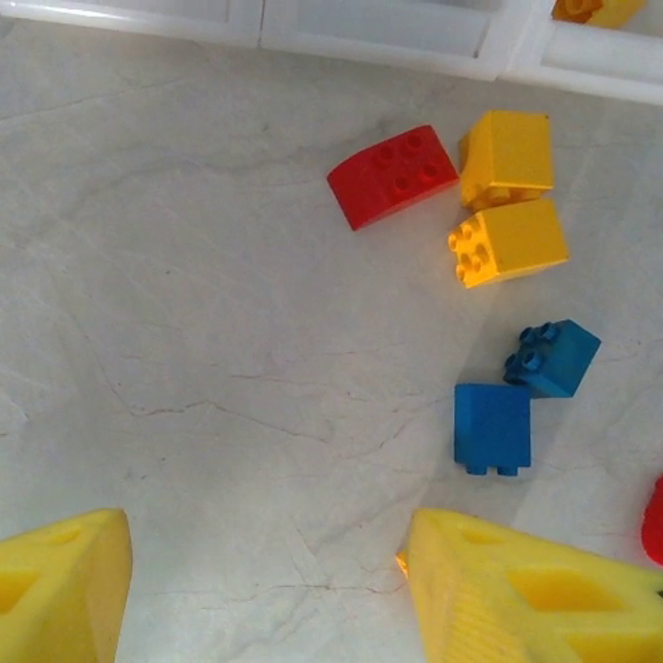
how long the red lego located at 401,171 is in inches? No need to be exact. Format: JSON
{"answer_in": 2}
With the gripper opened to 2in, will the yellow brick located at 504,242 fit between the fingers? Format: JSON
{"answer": true}
